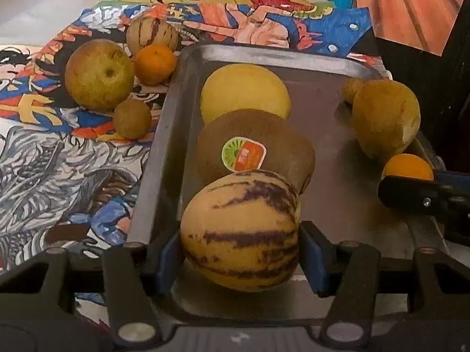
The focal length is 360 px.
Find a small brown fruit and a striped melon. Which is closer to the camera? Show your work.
Small brown fruit: at (132, 118), depth ≈ 22.5 cm
Striped melon: at (240, 234), depth ≈ 12.6 cm
Compare the depths: 12.6 < 22.5
Closer: striped melon
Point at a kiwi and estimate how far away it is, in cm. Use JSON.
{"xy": [254, 148], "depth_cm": 17.4}
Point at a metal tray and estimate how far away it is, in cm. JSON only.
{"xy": [166, 119], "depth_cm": 23.7}
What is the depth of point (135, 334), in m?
0.056
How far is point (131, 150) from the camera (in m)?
0.223
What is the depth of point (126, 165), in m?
0.210
